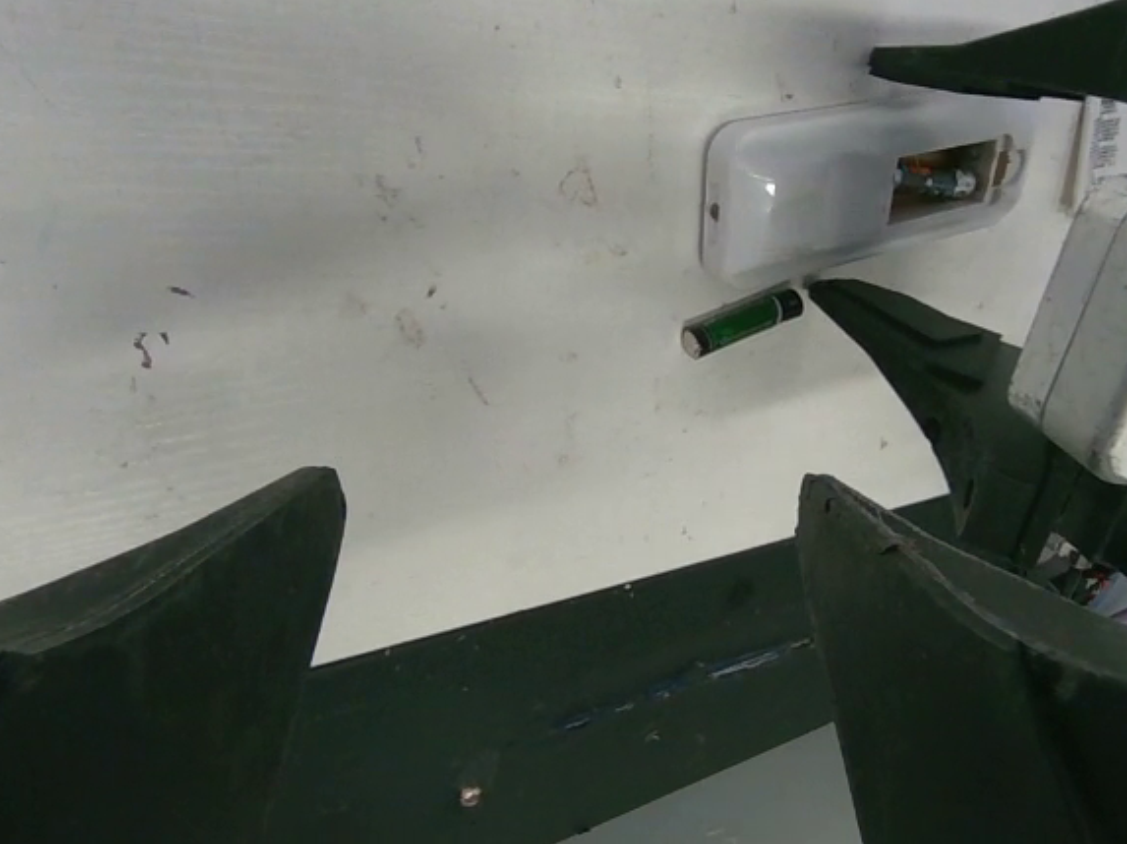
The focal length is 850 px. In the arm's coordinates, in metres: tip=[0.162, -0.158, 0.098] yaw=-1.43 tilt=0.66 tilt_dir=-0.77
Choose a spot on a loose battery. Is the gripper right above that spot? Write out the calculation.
Loose battery: at (742, 323)
Going straight down, the gripper lands at: (394, 306)
Gap right in the image ≈ 0.109 m
Gap up in the image ≈ -0.027 m
Image right, in the arm's axes = (cos(yaw), sin(yaw)) = (cos(-1.43), sin(-1.43)) = (0.140, -0.990)
Image up, in the arm's axes = (-sin(yaw), cos(yaw)) = (0.990, 0.140)
Move = gap right × image right + gap up × image up = 0.109 × (0.140, -0.990) + (-0.027) × (0.990, 0.140) = (-0.011, -0.112) m
Goal = tip + move = (0.162, -0.158) + (-0.011, -0.112) = (0.151, -0.270) m
Distance to move = √((-0.011)² + (-0.112)²) = 0.113 m
Lined up (within 0.02 m)? 0.113 ≥ 0.02, so no
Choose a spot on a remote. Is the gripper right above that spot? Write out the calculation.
Remote: at (789, 191)
Going straight down, the gripper lands at: (394, 306)
Gap right in the image ≈ 0.112 m
Gap up in the image ≈ 0.019 m
Image right, in the arm's axes = (cos(yaw), sin(yaw)) = (cos(-1.43), sin(-1.43)) = (0.140, -0.990)
Image up, in the arm's axes = (-sin(yaw), cos(yaw)) = (0.990, 0.140)
Move = gap right × image right + gap up × image up = 0.112 × (0.140, -0.990) + 0.019 × (0.990, 0.140) = (0.034, -0.108) m
Goal = tip + move = (0.162, -0.158) + (0.034, -0.108) = (0.196, -0.266) m
Distance to move = √(0.034² + (-0.108)²) = 0.113 m
Lined up (within 0.02 m)? 0.113 ≥ 0.02, so no
